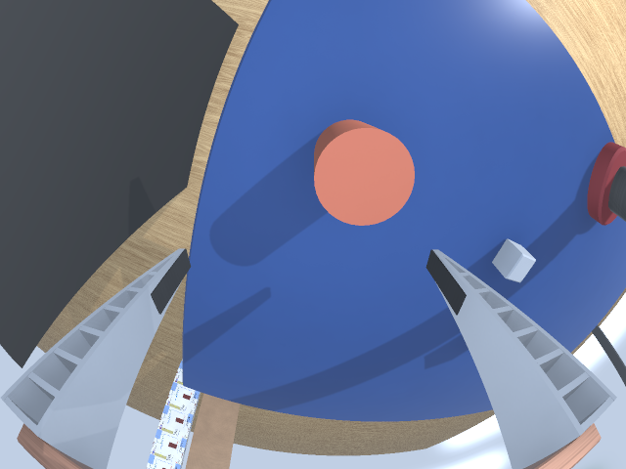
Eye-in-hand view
The picture puts the point at x=566, y=220 at a depth of 0.151 meters.
A string stretched from the point at x=499, y=211 to the cylinder at x=361, y=173 would measure 0.134 meters.
The distance from the camera to the point at x=196, y=284 minus the distance to the point at x=349, y=45 comes out to 0.082 meters.
Relative to the camera, the cylinder at x=361, y=173 sits at a depth of 0.093 meters.
